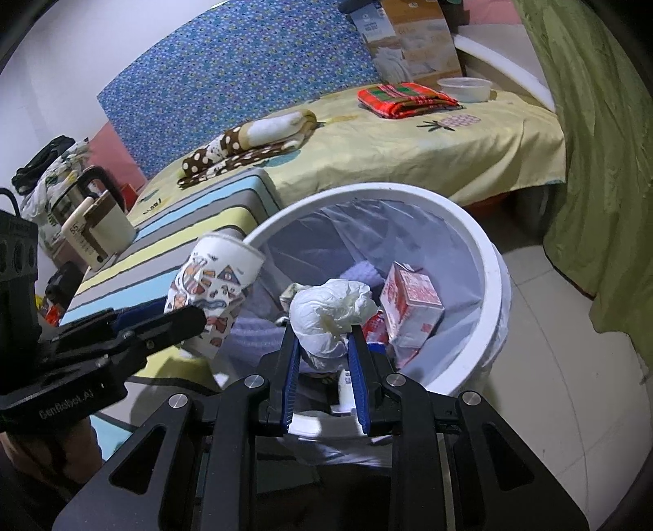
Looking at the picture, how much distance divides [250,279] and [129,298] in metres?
0.269

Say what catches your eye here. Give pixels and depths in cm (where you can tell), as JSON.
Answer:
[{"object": "red-and-white carton", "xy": [412, 302], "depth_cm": 19.7}, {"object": "dark kettle", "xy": [82, 192]}, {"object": "white trash bin", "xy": [486, 262], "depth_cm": 14.5}, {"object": "crumpled white tissue", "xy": [331, 311], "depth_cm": 10.7}, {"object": "cream-and-brown jug", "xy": [106, 229], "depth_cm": 39.4}]

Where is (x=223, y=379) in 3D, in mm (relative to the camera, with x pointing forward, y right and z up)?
(149, -65, -73)

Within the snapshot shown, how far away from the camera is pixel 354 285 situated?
0.118m

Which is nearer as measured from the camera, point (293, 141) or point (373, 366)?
point (373, 366)

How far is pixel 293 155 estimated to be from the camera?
0.636m

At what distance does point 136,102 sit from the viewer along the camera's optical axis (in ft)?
3.244

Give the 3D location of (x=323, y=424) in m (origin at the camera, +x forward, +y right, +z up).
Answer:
(0.114, 0.002, -0.081)

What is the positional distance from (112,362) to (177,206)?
1.588ft

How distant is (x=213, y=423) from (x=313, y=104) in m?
1.399

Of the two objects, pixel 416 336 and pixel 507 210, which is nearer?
pixel 416 336

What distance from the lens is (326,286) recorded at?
12.1cm

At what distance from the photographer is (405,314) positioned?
0.200 m

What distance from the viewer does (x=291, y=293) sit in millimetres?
275

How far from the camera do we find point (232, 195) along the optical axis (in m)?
0.383

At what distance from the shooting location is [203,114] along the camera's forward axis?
117.3 centimetres

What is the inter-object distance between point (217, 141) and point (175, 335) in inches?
32.06

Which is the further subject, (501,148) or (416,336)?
(501,148)
